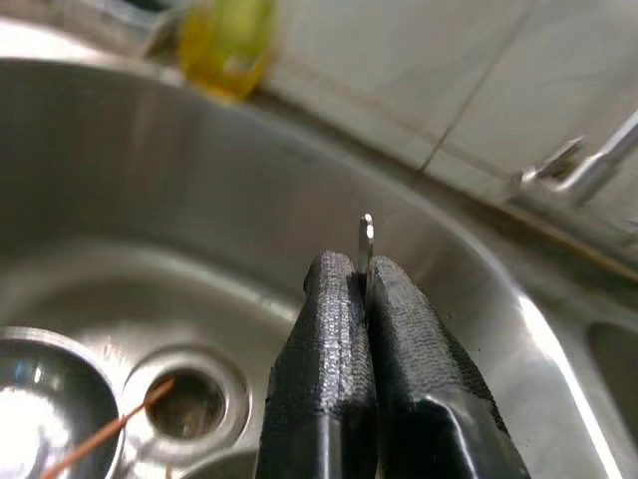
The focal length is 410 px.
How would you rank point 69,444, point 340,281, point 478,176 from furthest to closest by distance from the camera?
point 478,176
point 69,444
point 340,281

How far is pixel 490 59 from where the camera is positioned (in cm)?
36.7

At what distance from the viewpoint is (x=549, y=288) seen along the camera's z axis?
356mm

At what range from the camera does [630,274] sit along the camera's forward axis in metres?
0.455

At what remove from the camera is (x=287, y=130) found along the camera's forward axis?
0.373 metres

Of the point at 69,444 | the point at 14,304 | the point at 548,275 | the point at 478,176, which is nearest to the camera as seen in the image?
the point at 69,444

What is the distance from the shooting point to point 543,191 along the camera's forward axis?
1.009ft

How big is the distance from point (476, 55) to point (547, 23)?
0.199ft

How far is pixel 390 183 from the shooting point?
1.249ft

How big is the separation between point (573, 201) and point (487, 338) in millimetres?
128

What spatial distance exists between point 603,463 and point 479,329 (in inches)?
4.92

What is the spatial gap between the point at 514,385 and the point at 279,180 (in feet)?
0.872

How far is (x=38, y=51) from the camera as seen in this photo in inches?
11.24

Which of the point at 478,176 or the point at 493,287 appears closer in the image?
the point at 493,287

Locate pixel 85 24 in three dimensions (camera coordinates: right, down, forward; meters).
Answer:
(-0.189, -0.169, 0.323)

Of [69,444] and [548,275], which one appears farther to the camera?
[548,275]

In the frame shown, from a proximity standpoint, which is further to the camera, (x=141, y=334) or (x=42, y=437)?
(x=141, y=334)

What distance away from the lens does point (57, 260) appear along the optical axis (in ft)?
1.230

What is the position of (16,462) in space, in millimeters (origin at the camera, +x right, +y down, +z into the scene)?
(-203, 153, 270)

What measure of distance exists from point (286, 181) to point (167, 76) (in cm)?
13.8

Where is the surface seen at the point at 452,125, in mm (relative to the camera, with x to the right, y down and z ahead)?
(133, -110, 404)

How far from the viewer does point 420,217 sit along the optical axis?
379 mm

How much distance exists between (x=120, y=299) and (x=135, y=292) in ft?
0.051
